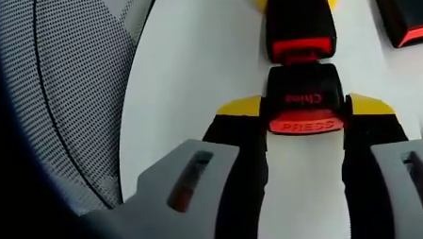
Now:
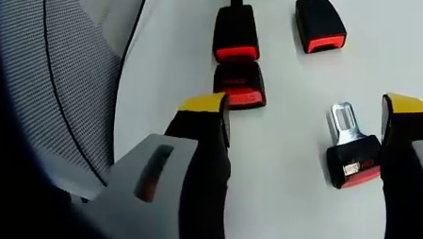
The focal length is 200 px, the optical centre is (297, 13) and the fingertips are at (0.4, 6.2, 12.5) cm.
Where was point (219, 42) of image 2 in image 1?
[275, 32]
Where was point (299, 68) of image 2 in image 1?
[386, 68]
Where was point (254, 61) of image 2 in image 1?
[328, 62]
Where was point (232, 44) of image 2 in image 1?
[298, 34]
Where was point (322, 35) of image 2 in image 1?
[419, 24]
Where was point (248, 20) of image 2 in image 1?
out of view
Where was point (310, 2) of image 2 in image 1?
out of view
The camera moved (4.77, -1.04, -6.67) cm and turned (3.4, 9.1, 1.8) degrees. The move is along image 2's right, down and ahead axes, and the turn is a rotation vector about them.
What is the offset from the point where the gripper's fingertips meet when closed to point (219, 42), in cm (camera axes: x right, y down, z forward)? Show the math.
In image 1: (275, 32)
Lens distortion: too large to triangulate
Estimated depth: about 19.4 cm
Right of the camera: about -8.1 cm
Down from the camera: about 3.0 cm
From the fingertips = (right, down, depth) - fingertips = (-8.1, 3.0, 19.4) - (0.4, 6.2, 12.5) = (-8.5, -3.2, 6.9) cm
Between the fingers? no
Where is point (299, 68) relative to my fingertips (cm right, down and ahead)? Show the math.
In image 1: (386, 68)
Lens distortion: too large to triangulate
Estimated depth: about 21.7 cm
Right of the camera = (x - centre x) * depth / focal length = (299 - 297) * 21.7 / 200 = 0.2 cm
Down from the camera = (y - centre y) * depth / focal length = (68 - 13) * 21.7 / 200 = 6.0 cm
From the fingertips = (right, down, depth) - fingertips = (0.2, 6.0, 21.7) - (0.4, 6.2, 12.5) = (-0.2, -0.2, 9.2) cm
Between the fingers? no
